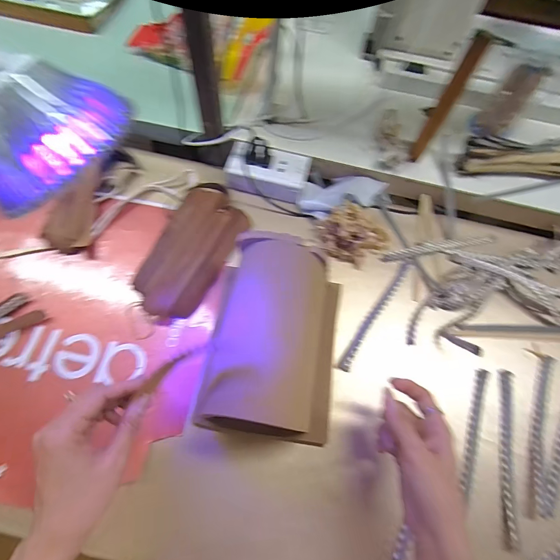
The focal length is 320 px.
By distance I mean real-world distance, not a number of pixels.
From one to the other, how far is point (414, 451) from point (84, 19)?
0.904 metres

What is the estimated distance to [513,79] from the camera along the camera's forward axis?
0.492m

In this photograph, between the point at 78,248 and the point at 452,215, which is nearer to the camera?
the point at 78,248

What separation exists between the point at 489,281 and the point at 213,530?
469 millimetres

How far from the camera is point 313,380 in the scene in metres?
0.385

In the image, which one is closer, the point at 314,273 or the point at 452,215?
the point at 314,273

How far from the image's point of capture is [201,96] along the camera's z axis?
44.7 centimetres

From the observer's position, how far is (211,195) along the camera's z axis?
1.558 ft

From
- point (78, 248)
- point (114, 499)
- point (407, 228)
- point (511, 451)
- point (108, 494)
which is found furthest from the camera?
point (407, 228)

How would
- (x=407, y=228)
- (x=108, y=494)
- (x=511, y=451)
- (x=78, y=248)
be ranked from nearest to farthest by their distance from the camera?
(x=108, y=494) → (x=511, y=451) → (x=78, y=248) → (x=407, y=228)

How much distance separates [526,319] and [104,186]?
25.90 inches

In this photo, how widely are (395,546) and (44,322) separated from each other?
491 mm

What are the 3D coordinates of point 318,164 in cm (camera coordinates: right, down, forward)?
(6.3, -18.9, 53.4)

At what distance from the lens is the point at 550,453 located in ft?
1.247

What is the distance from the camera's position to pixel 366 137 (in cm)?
54.6

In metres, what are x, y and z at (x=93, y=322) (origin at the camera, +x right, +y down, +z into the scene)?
(-0.246, 0.055, 0.423)

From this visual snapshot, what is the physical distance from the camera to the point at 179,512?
0.338m

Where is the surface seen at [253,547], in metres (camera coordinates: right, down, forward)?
(-0.028, 0.280, 0.332)

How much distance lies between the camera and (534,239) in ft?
1.685

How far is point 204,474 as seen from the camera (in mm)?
356

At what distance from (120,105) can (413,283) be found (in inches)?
16.68

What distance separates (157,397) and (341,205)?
1.196 ft

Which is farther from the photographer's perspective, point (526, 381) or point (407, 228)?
point (407, 228)
